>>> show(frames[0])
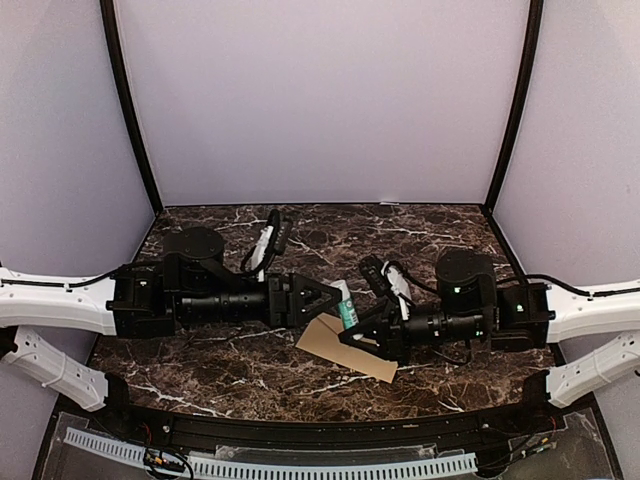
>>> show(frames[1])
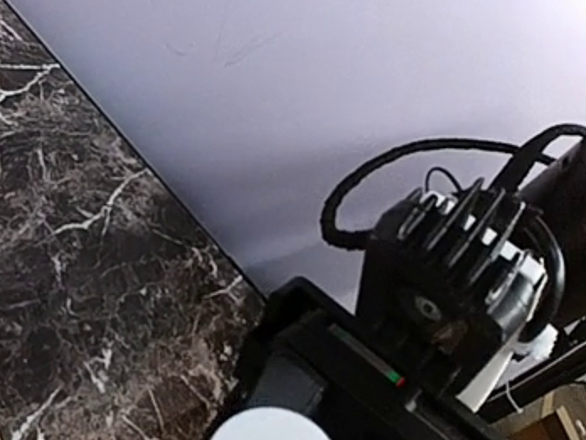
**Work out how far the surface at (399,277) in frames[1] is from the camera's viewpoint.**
Approx. 12.4cm

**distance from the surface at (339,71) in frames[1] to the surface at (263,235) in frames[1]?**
Approx. 22.9cm

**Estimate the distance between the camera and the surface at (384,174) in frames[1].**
Approx. 68.2cm

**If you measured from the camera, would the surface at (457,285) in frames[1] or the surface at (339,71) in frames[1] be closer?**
The surface at (457,285) in frames[1]

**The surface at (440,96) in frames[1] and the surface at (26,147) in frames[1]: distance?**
Approx. 44.8cm

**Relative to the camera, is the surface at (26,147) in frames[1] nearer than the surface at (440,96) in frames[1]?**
Yes

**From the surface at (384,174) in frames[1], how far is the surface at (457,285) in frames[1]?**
Approx. 58.3cm

